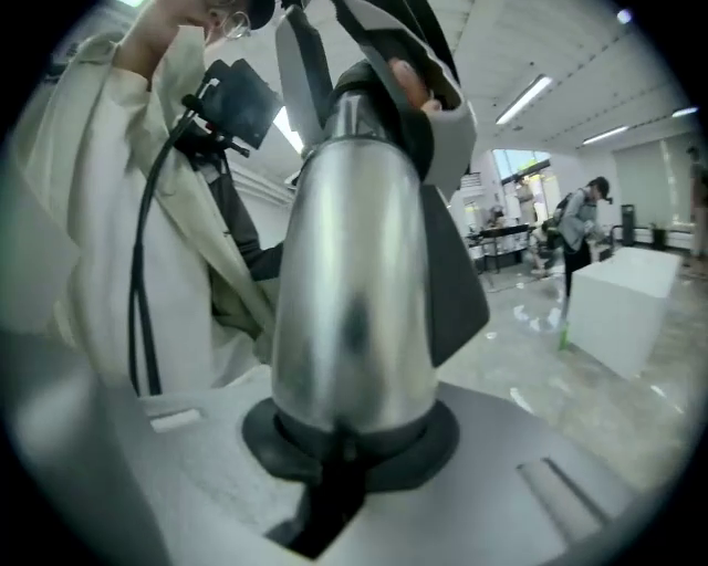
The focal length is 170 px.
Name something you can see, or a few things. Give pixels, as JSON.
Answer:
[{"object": "dark collar", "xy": [414, 137]}, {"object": "white box", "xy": [625, 304]}, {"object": "silver wand tube", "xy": [349, 300]}]

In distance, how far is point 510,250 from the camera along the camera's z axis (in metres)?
2.657

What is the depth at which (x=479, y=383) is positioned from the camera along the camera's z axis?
848 millimetres

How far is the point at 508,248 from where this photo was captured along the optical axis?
2.653 metres

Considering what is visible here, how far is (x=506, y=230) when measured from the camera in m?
2.433

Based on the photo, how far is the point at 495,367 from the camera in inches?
35.66

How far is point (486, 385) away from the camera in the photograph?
809 mm

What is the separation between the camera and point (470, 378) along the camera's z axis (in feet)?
2.989
